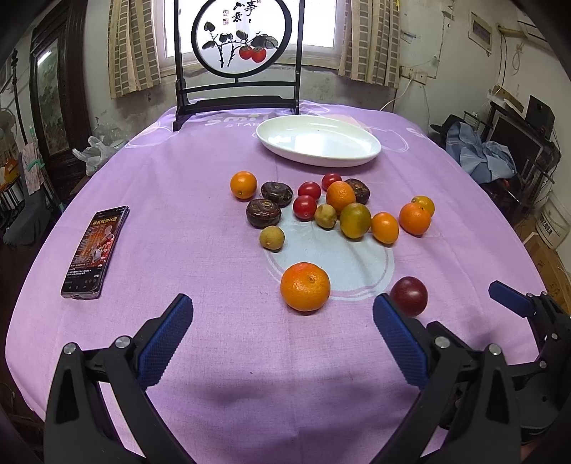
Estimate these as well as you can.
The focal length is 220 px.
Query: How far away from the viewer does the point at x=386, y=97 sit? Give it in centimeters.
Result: about 101.5 centimetres
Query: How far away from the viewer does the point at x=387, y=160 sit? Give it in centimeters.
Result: about 40.2 centimetres
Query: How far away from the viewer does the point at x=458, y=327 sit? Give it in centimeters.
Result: about 16.7 centimetres
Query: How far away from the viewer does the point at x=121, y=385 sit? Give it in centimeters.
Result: about 4.1 centimetres
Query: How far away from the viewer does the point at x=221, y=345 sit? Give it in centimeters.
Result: about 16.5 centimetres
